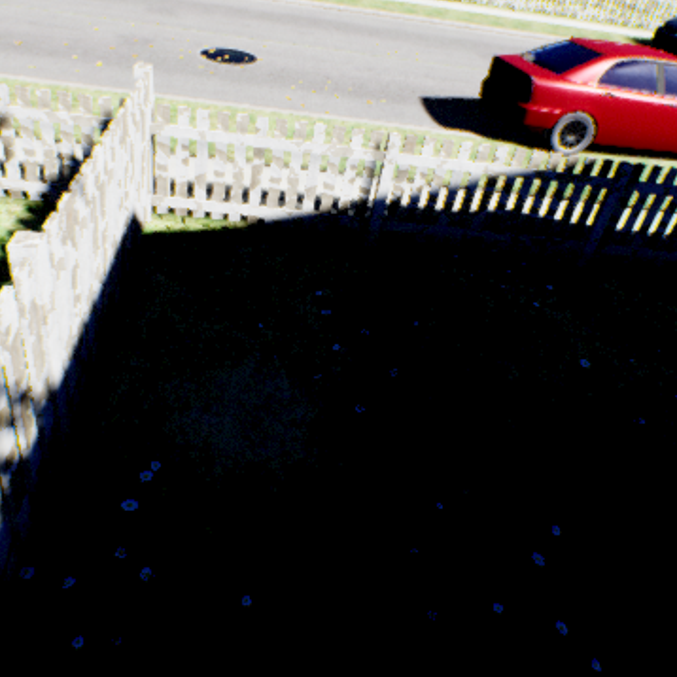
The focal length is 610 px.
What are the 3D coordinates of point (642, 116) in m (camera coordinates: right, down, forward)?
(4.74, -3.51, 9.32)

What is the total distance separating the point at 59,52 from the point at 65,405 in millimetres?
8727

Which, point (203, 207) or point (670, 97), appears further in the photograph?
point (670, 97)

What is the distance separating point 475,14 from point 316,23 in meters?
6.45

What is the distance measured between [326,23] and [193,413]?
1325 cm

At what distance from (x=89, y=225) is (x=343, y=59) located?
9896 mm

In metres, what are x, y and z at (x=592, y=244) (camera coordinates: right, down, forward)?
(2.88, -1.09, 6.94)

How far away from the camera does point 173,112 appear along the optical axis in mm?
8455

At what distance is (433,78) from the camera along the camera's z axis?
12.2 m

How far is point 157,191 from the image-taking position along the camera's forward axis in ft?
20.4

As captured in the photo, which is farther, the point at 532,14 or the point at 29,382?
the point at 532,14

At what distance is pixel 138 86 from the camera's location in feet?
16.5

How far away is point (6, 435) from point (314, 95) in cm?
882

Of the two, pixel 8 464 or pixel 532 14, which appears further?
pixel 532 14

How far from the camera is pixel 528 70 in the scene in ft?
29.7

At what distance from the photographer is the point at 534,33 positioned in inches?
672

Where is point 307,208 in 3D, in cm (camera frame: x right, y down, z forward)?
(-35, -143, 648)

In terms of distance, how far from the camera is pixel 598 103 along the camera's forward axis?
908 cm

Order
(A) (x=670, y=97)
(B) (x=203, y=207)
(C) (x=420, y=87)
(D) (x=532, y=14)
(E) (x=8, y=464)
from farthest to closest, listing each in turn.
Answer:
(D) (x=532, y=14), (C) (x=420, y=87), (A) (x=670, y=97), (B) (x=203, y=207), (E) (x=8, y=464)

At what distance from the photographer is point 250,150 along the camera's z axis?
7889 millimetres

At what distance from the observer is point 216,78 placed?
33.4 feet

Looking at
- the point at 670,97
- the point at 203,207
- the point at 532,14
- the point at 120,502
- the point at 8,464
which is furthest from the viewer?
the point at 532,14

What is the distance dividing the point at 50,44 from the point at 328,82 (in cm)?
513
